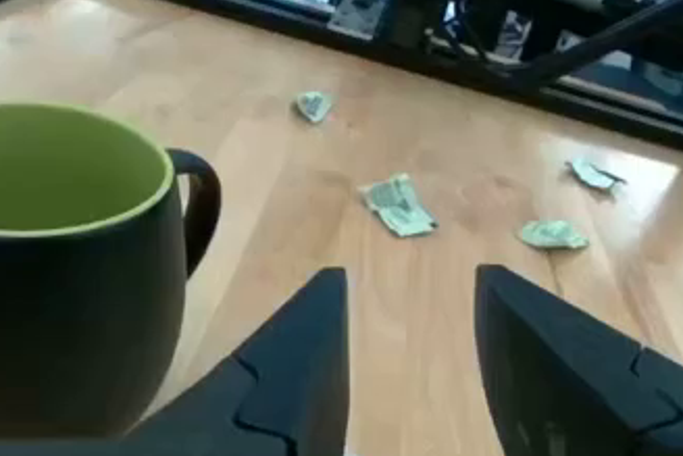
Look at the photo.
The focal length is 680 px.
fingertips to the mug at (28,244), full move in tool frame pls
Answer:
3.6 inches left; 0.8 inches down; 2.2 inches forward
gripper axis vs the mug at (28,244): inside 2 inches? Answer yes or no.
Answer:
No
